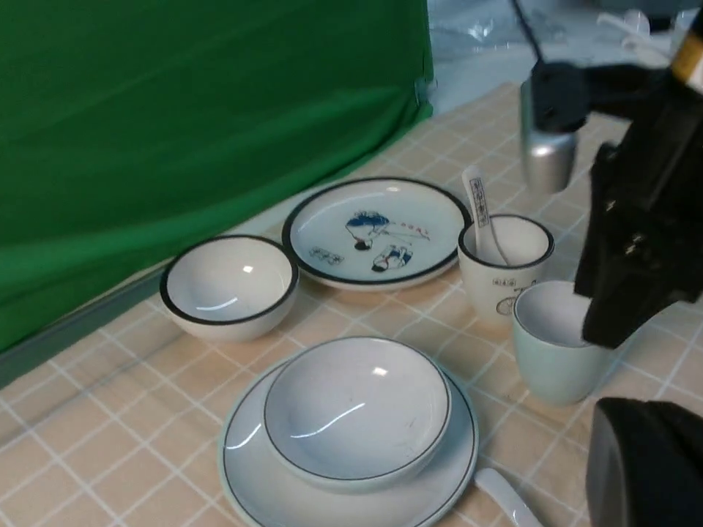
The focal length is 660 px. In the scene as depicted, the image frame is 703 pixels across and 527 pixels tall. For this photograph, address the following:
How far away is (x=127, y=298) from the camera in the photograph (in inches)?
24.88

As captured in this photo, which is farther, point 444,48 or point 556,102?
point 444,48

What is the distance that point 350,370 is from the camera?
0.494 metres

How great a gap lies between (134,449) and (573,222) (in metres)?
0.467

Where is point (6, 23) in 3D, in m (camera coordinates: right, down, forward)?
(-0.257, -0.180, 0.517)

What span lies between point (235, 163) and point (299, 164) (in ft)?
0.280

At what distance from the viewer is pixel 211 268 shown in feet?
1.935

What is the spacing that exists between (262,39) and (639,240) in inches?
18.47

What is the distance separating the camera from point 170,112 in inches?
25.07

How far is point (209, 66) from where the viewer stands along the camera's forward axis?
0.647 m

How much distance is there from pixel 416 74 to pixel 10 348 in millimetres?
562

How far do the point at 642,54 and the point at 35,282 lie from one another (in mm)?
897

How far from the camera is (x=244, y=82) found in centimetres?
68.0

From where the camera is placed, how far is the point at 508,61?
3.399 ft

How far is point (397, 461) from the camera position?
17.56 inches

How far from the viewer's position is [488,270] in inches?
20.04

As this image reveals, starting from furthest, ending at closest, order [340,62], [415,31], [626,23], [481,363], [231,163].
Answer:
[626,23], [415,31], [340,62], [231,163], [481,363]

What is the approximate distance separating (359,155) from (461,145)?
0.130 meters

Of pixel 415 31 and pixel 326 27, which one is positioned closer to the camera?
pixel 326 27

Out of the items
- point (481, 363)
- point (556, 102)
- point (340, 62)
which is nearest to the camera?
point (556, 102)

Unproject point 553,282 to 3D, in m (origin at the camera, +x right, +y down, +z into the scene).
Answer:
(0.151, 0.014, 0.486)

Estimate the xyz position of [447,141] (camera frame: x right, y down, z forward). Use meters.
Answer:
(0.121, -0.155, 0.835)

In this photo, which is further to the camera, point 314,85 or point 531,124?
point 314,85
